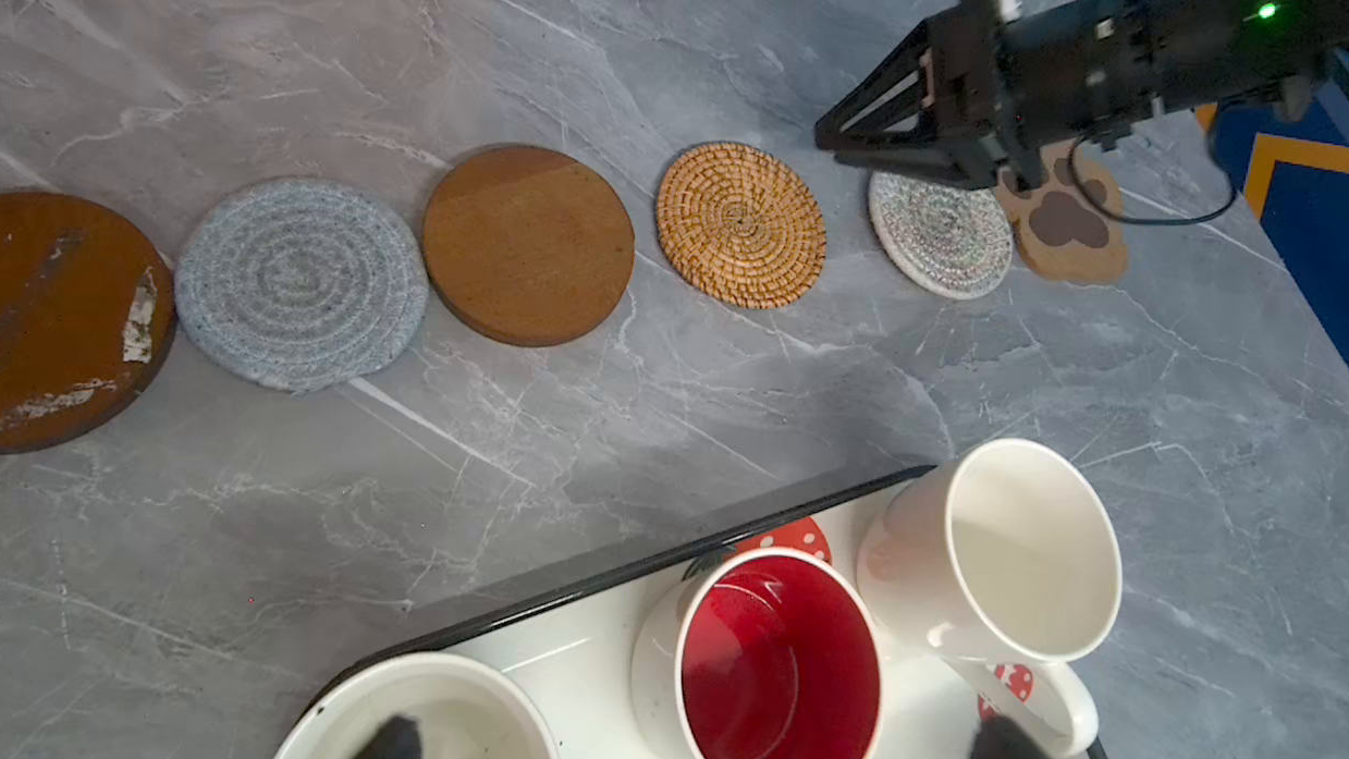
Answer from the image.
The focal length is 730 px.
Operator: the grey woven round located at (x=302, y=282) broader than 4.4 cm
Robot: yep
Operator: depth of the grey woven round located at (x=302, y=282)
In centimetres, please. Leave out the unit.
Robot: 34.9
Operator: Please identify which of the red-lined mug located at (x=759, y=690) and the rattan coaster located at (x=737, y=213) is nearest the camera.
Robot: red-lined mug
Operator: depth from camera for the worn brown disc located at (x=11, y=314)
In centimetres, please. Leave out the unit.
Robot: 30.5
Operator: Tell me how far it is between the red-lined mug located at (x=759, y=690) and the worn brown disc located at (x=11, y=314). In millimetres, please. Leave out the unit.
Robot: 354
